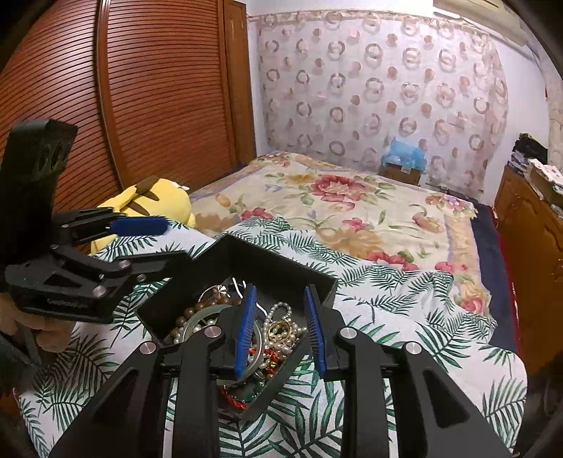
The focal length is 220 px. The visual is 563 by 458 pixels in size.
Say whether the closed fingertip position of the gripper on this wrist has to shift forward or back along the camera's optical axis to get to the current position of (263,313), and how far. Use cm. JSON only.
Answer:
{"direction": "forward", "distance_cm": 7.7}

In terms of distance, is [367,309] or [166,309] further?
[367,309]

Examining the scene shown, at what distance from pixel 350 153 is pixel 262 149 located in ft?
3.154

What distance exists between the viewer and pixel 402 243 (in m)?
0.684

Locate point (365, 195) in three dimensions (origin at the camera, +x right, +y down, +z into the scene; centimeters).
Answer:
(40.7, -20.3, 97.3)

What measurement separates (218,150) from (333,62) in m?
1.288

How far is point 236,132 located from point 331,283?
1.284m

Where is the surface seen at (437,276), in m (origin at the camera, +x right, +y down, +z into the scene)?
(0.397, 0.097, 0.437)

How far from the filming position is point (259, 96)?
185.4cm

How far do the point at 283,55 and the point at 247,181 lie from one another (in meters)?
1.493

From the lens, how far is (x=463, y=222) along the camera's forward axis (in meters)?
0.765

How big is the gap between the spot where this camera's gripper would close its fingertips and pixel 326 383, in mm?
95

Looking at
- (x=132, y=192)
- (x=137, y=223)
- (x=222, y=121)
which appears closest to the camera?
(x=137, y=223)

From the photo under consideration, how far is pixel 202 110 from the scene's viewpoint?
3.079 feet

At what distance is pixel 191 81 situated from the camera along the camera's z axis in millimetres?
801

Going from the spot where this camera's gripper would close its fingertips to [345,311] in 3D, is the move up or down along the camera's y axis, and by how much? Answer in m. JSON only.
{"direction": "down", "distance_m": 0.038}

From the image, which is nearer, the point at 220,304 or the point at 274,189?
the point at 220,304

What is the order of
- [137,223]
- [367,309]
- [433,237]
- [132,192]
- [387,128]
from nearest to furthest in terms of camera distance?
[137,223]
[367,309]
[132,192]
[433,237]
[387,128]

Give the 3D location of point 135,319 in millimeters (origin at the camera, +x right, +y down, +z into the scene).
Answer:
(-172, 97, 203)

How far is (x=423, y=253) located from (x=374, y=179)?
585mm

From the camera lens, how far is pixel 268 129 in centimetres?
206.4

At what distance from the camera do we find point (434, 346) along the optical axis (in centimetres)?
15.2

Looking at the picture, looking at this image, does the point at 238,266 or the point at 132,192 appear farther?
the point at 132,192

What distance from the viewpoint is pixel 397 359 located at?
65 mm

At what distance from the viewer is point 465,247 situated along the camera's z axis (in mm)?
642

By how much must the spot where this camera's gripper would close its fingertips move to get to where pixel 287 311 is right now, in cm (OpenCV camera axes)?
(0.6, 3.6, 7.8)

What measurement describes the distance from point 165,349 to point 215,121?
4.053 ft
